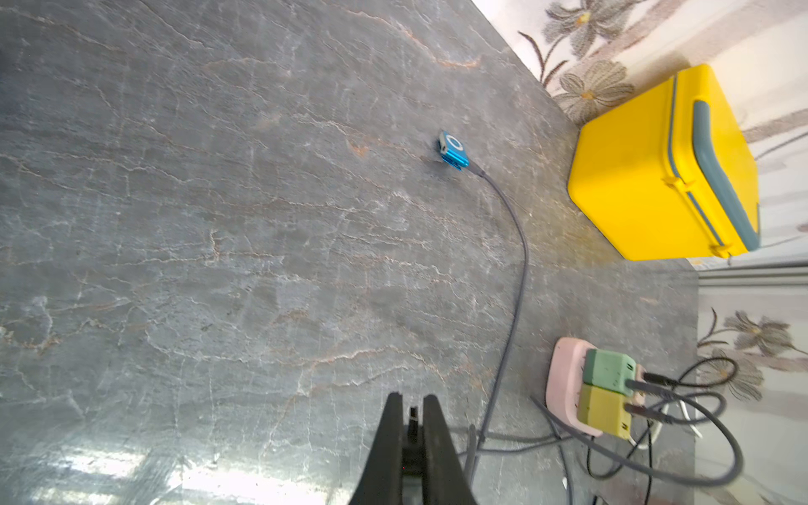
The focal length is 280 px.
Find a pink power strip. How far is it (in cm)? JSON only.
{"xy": [565, 379], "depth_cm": 34.7}
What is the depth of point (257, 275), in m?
0.212
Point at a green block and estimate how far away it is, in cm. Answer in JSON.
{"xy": [610, 367], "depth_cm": 33.2}
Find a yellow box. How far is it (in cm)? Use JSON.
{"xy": [663, 176], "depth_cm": 33.3}
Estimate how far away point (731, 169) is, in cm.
33.6
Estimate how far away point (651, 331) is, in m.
0.532
